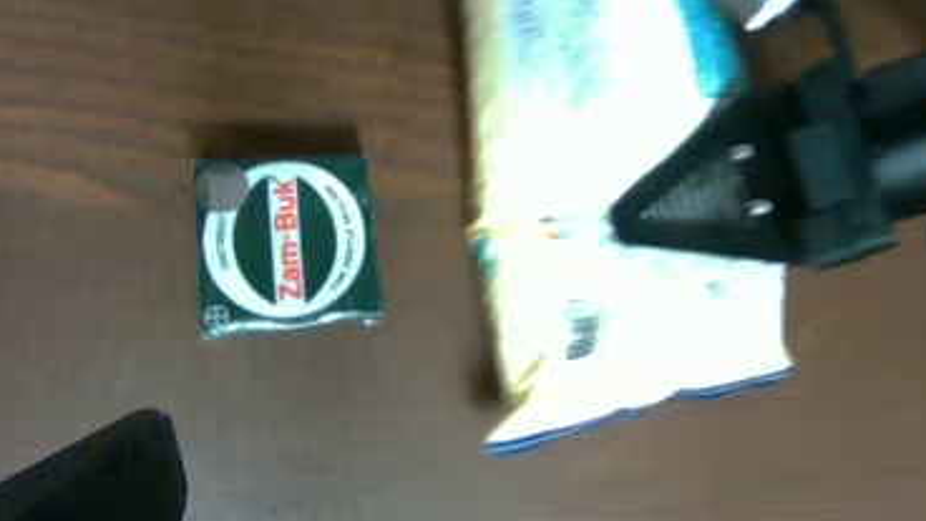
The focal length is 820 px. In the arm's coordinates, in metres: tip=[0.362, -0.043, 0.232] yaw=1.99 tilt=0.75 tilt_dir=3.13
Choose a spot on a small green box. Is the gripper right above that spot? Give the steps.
Small green box: at (283, 207)
Spot straight below the gripper: (336, 376)
Offset right in the image ≈ -0.026 m
Offset up in the image ≈ 0.061 m
Image right, in the arm's axes = (cos(yaw), sin(yaw)) = (cos(1.99), sin(1.99)) = (-0.407, 0.913)
Image up, in the arm's axes = (-sin(yaw), cos(yaw)) = (-0.913, -0.407)
Move = offset right × image right + offset up × image up = -0.026 × (-0.407, 0.913) + 0.061 × (-0.913, -0.407) = (-0.045, -0.049) m
Goal = tip + move = (0.362, -0.043) + (-0.045, -0.049) = (0.317, -0.092) m
Length of the move = √((-0.045)² + (-0.049)²) = 0.067 m
Lined up (within 0.02 m)? 0.067 ≥ 0.02, so no
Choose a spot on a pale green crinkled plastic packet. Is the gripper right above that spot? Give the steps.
Pale green crinkled plastic packet: at (635, 323)
Spot straight below the gripper: (336, 376)
Offset right in the image ≈ 0.110 m
Offset up in the image ≈ 0.021 m
Image right, in the arm's axes = (cos(yaw), sin(yaw)) = (cos(1.99), sin(1.99)) = (-0.407, 0.913)
Image up, in the arm's axes = (-sin(yaw), cos(yaw)) = (-0.913, -0.407)
Move = offset right × image right + offset up × image up = 0.110 × (-0.407, 0.913) + 0.021 × (-0.913, -0.407) = (-0.064, 0.092) m
Goal = tip + move = (0.362, -0.043) + (-0.064, 0.092) = (0.298, 0.049) m
Length of the move = √((-0.064)² + 0.092²) = 0.112 m
Lined up (within 0.02 m)? 0.112 ≥ 0.02, so no
